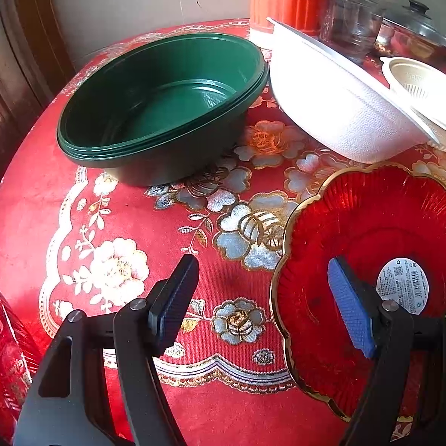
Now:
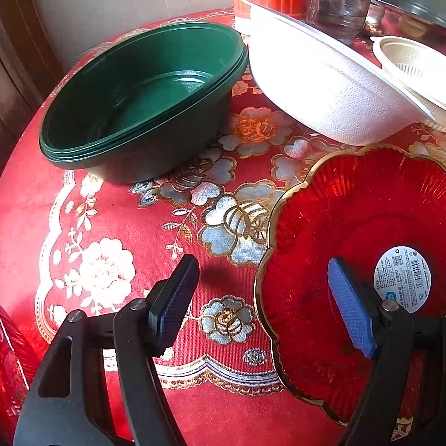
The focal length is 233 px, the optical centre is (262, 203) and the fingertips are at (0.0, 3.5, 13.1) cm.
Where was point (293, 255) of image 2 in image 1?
[304, 263]
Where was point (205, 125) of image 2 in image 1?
[223, 136]
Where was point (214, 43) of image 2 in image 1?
[233, 55]
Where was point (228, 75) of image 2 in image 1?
[250, 91]
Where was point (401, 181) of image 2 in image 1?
[404, 198]
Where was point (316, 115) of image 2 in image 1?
[332, 134]
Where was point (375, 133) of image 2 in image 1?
[383, 153]
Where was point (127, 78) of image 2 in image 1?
[143, 83]
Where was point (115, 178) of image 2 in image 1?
[130, 180]
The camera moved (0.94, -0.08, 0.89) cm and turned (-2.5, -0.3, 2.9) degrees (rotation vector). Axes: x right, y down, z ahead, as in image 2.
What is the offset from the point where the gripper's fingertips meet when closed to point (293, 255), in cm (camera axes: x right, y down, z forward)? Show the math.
In image 1: (304, 263)
Lens distortion: too large to triangulate
Depth by eye ≈ 11.7 cm
Right of the camera = (x − centre x) × depth / focal length = (293 − 262) × 11.7 / 233 = 1.6 cm
Down from the camera = (y − centre y) × depth / focal length = (255 − 203) × 11.7 / 233 = 2.6 cm
From the fingertips = (right, down, depth) − fingertips = (1.6, 2.6, 11.7) − (0.0, 3.5, 13.1) = (1.6, -0.9, -1.4) cm
Between the fingers? maybe
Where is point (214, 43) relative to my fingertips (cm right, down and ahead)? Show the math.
In image 1: (233, 55)
Lens distortion: too large to triangulate
Depth by eye ≈ 16.5 cm
Right of the camera ≈ -4.2 cm
Down from the camera ≈ -14.0 cm
From the fingertips = (right, down, depth) − fingertips = (-4.2, -14.0, 16.5) − (0.0, 3.5, 13.1) = (-4.2, -17.5, 3.4) cm
Between the fingers? no
